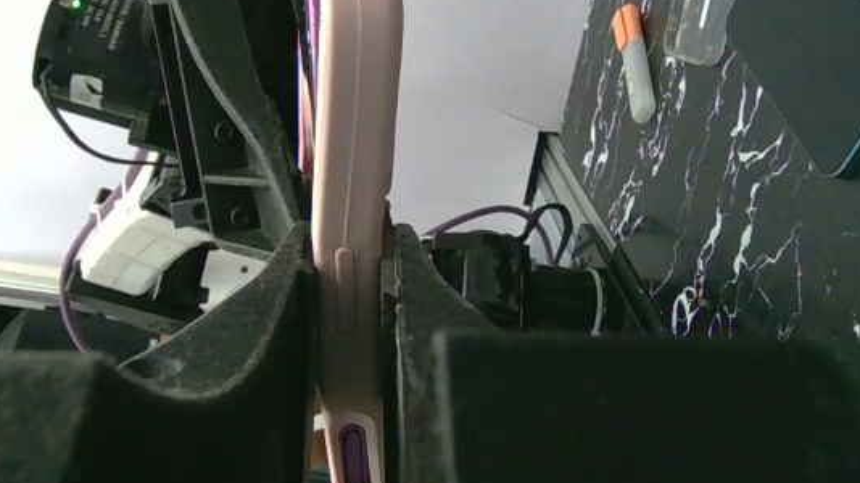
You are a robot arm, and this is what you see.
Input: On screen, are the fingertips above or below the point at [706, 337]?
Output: Above.
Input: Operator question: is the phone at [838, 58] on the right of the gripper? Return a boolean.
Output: True
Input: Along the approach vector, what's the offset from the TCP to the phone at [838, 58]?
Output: 150 mm.
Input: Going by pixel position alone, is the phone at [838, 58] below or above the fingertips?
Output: Above.
